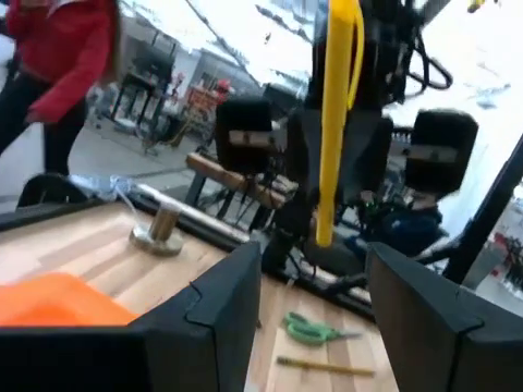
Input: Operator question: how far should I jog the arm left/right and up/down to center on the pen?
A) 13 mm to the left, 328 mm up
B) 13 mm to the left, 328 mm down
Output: B
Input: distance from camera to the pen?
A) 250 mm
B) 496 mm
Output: B
